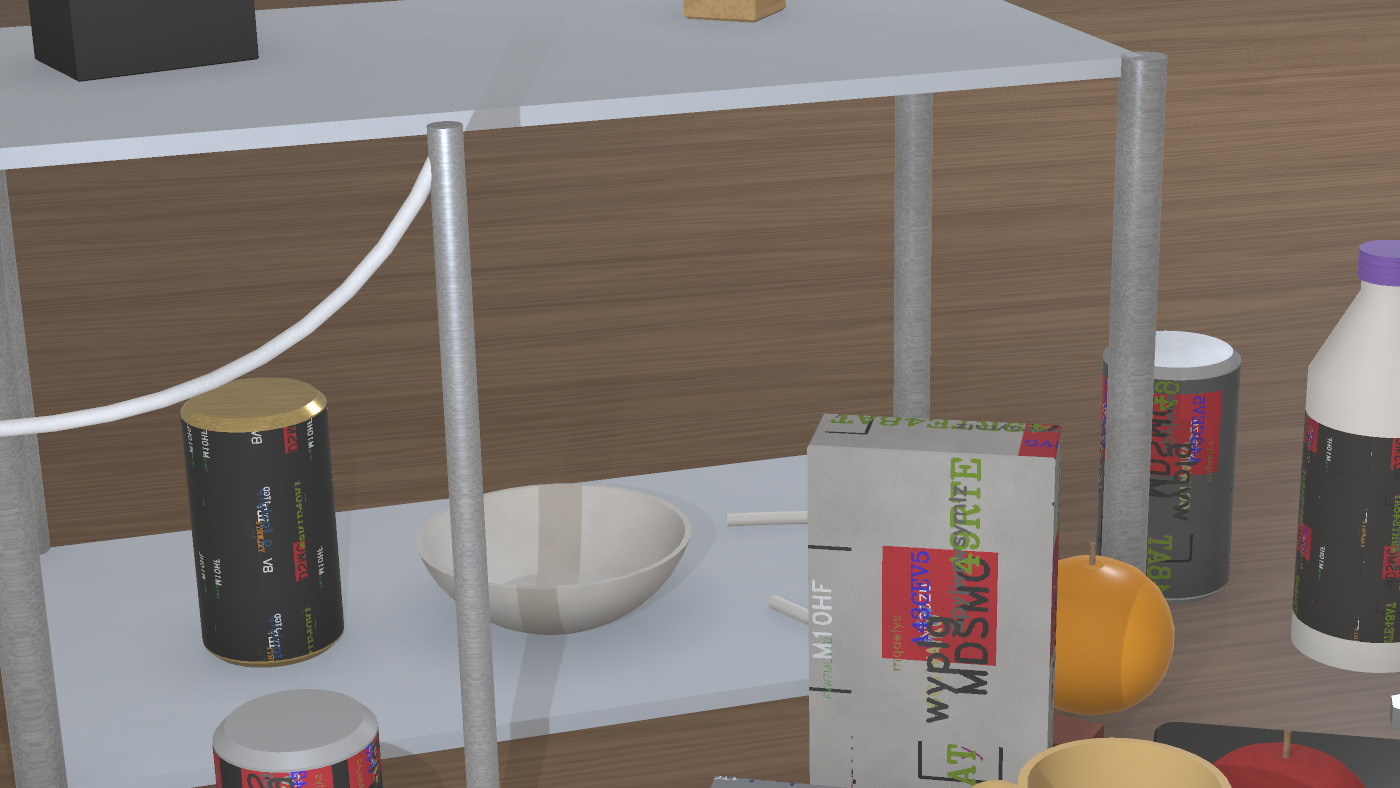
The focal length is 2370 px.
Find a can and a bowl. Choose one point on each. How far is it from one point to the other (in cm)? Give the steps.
Can: at (1187, 464), depth ≈ 113.2 cm
Bowl: at (565, 553), depth ≈ 118.9 cm
Offset in the image plane ≈ 30.3 cm
Depth offset = 118.9 − 113.2 = 5.7 cm
Straight-line distance = √(offset in the image plane² + depth offset²) = √(30.3² + 5.7²) = 30.8 cm
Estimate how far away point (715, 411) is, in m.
1.443
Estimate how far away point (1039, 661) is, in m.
0.917
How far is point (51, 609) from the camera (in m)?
1.164
